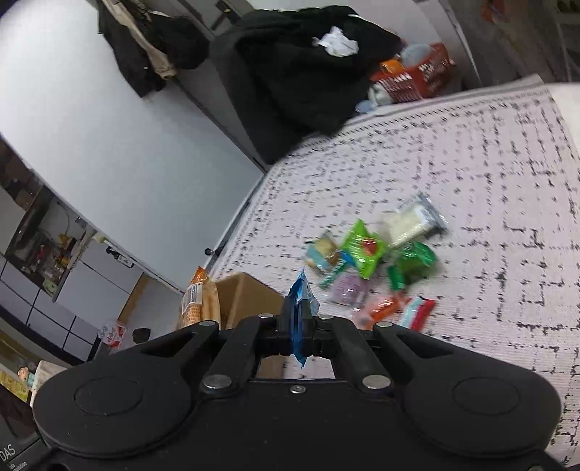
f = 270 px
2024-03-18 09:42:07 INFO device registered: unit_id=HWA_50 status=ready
does the patterned white cloth at 489,188 exceed 49 cm in distance from the camera
(yes/no)
Answer:
No.
how far away is the point at 234,208 from the camera in this shot
Answer:
158.5 cm, roughly.
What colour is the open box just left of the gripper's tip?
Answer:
Cardboard brown.
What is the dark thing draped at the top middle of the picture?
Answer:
It is a piece of black fabric, which looks like a garment.
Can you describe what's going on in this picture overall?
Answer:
A black gripper reaches in from the bottom of the view over a table covered with a white cloth with a small dark pattern. Several small colourful packets are spread out on the table, with a cardboard box close to the gripper. Dark fabric and a red container sit toward the far edge, and the surrounding room appears tilted.
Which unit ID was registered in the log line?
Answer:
The registered unit ID is HWA_50.
The point at 181,145 or the box at 247,294, which one's closer?
Answer:
The box at 247,294 is nearer the lens.
